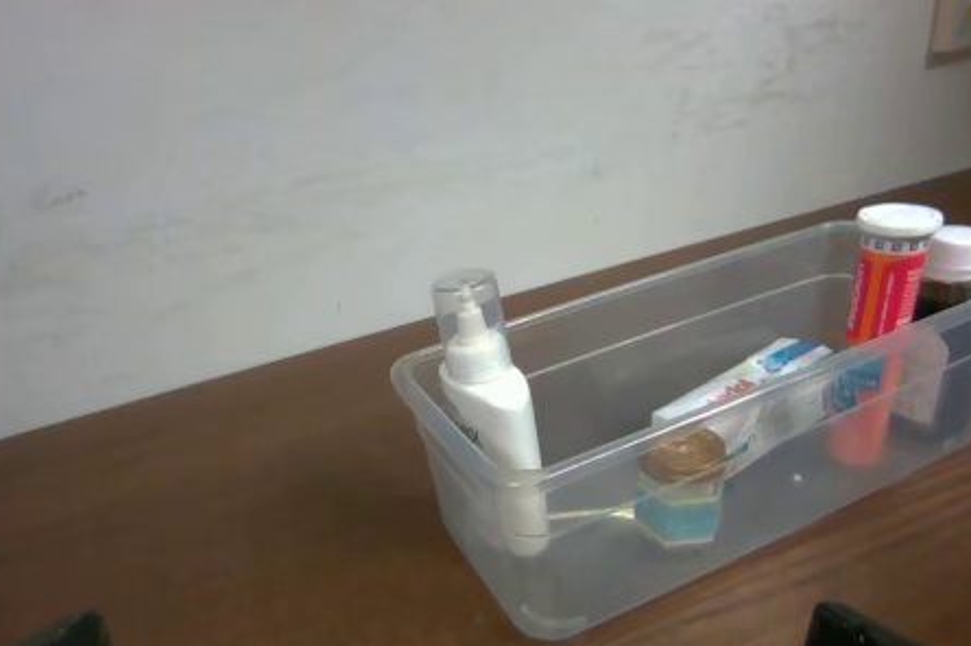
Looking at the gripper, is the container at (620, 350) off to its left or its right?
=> Hmm, right.
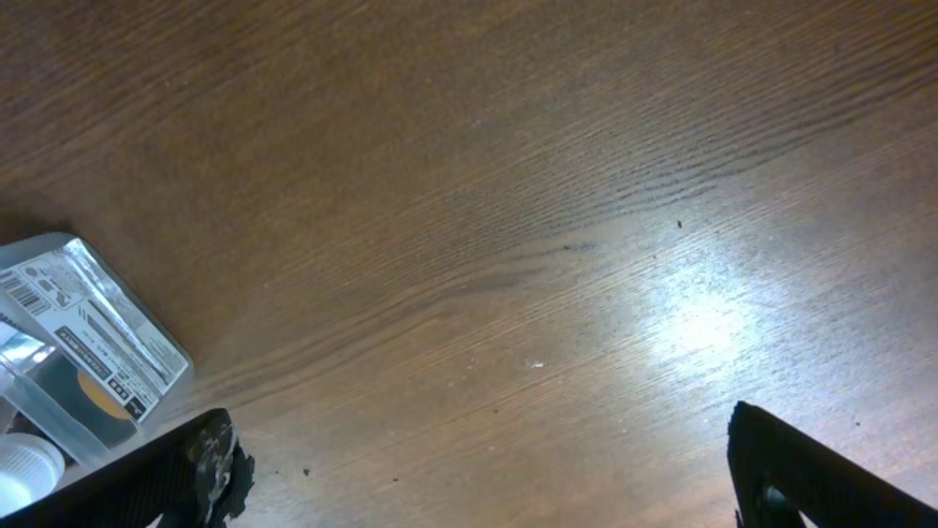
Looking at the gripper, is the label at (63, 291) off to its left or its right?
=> Hmm, left.
